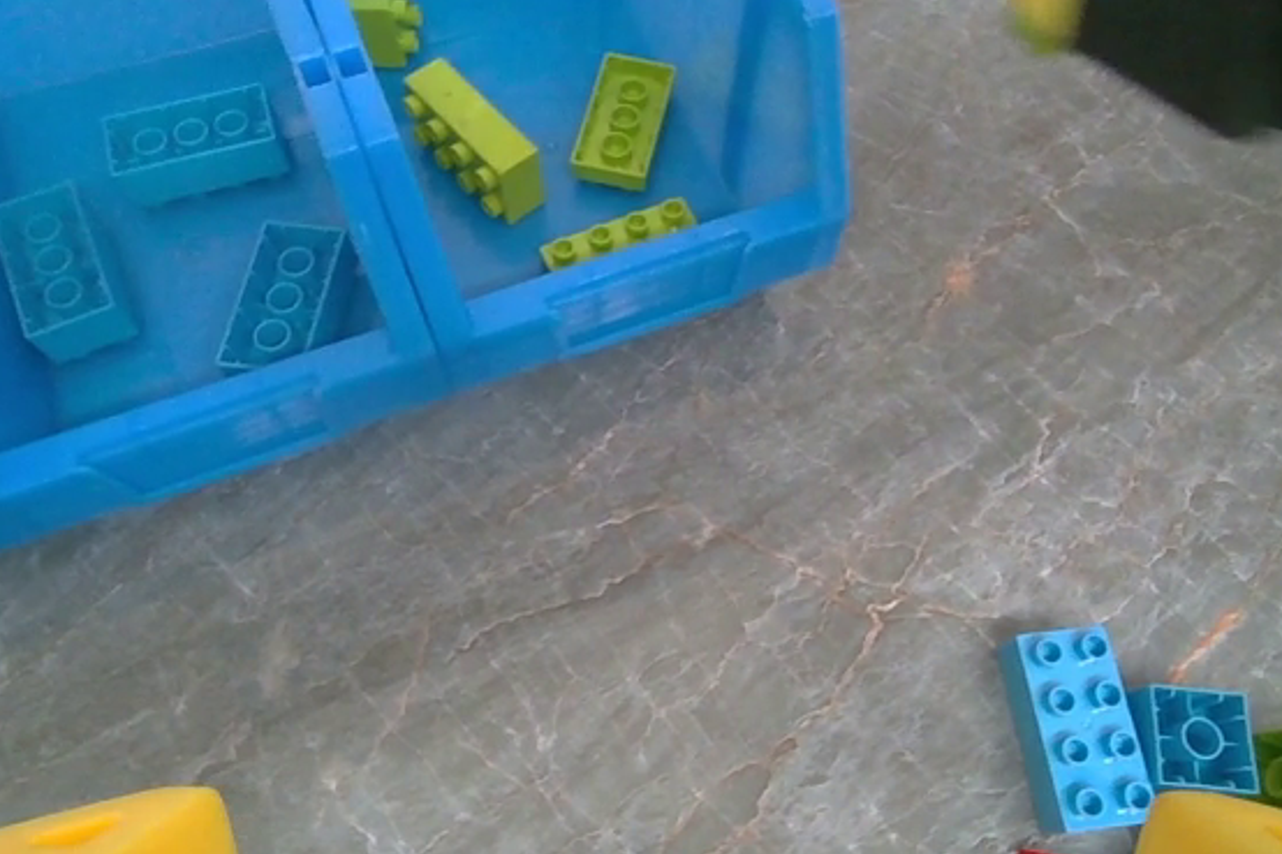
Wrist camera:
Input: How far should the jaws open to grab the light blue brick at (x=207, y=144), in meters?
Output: Roughly 0.039 meters
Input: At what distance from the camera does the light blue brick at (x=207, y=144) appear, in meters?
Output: Roughly 0.363 meters
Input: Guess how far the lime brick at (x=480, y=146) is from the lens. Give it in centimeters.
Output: Roughly 35.4 centimeters
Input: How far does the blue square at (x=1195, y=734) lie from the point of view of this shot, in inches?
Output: Roughly 11.8 inches
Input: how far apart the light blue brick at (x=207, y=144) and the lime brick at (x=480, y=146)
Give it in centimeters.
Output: Roughly 11.3 centimeters
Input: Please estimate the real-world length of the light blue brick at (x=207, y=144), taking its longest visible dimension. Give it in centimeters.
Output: Roughly 6.3 centimeters
